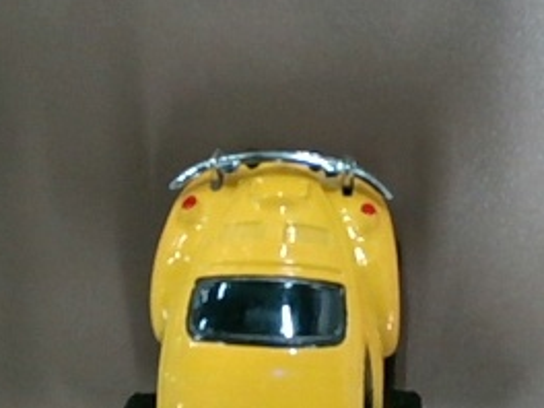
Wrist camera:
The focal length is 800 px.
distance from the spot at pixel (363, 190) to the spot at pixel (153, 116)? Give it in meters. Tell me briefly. Between the spot at pixel (363, 190) and the spot at pixel (153, 116), the distance is 0.04 meters.
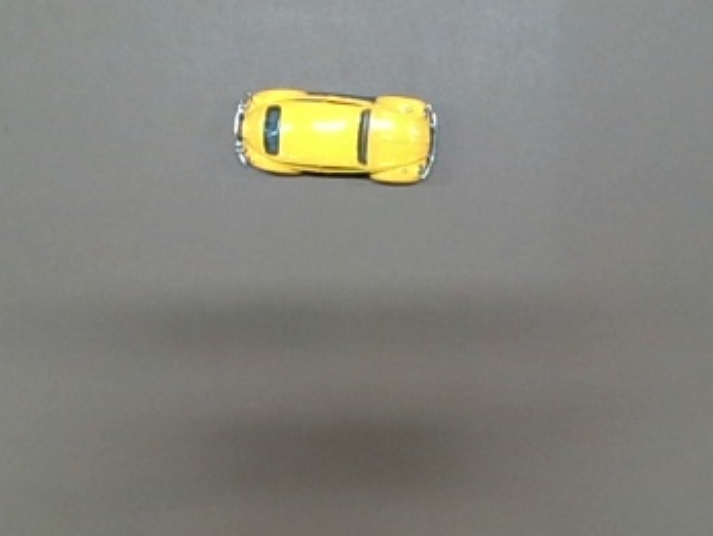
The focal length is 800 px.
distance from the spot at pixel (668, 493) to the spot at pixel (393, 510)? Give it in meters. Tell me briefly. Between the spot at pixel (668, 493) and the spot at pixel (393, 510), the distance is 0.17 meters.
